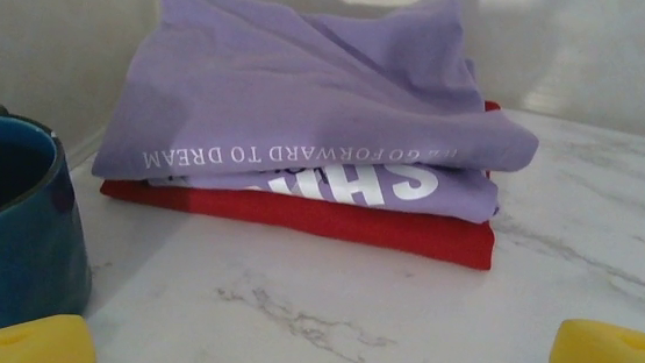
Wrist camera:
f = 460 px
Operator: Is the dark blue mug @ <0, 219> less than 8 centimetres from the gripper's fingertips?
Robot: No.
Operator: How far from the camera would you say the plain lavender shirt @ <307, 75> is? Don't use digits.
Robot: Thirty-two centimetres.
Operator: How far ahead along the tool axis is the red shirt @ <365, 219> from the TCP? Don't use digits.
Robot: Seventeen centimetres.
